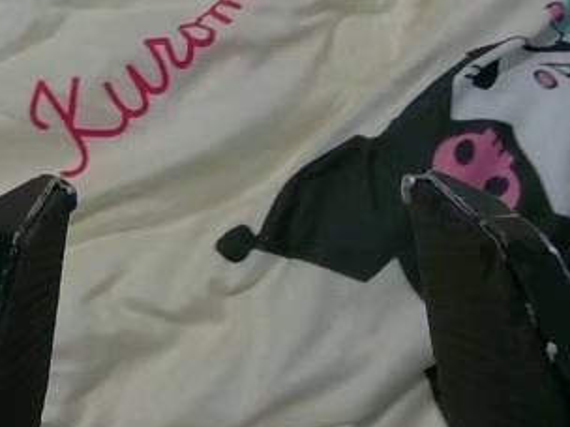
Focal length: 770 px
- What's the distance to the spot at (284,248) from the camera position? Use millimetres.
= 322
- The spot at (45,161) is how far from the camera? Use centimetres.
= 34.3
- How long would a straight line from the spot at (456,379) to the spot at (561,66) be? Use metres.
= 0.280
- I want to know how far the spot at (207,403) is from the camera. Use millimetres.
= 312
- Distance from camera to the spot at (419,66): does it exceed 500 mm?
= No
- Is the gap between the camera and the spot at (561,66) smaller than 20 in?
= Yes
